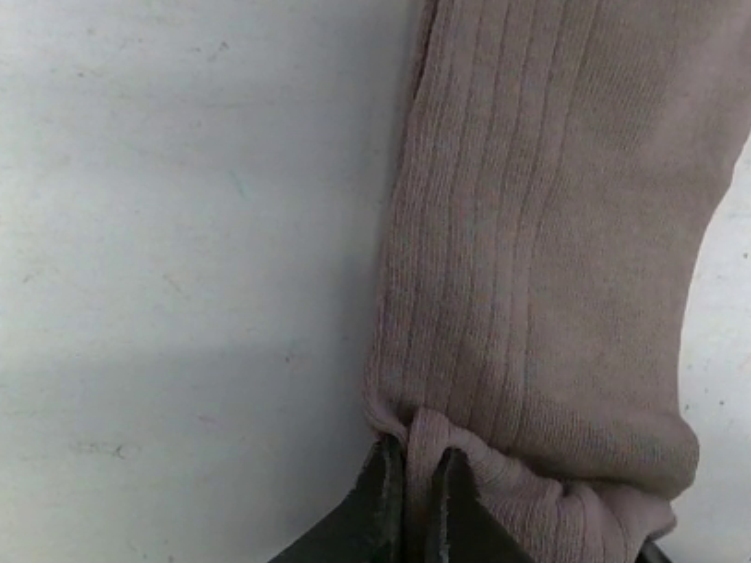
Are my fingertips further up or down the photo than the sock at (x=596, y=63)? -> Down
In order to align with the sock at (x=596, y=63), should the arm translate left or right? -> Right
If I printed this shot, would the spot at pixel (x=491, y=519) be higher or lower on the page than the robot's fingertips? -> Lower
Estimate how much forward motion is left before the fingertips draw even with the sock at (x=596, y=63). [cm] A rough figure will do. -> 5 cm
